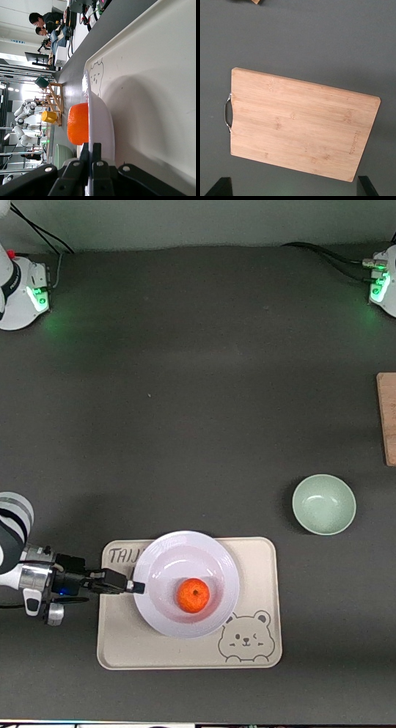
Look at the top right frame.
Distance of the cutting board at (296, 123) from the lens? 50.4 cm
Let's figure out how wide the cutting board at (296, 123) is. 32.6 cm
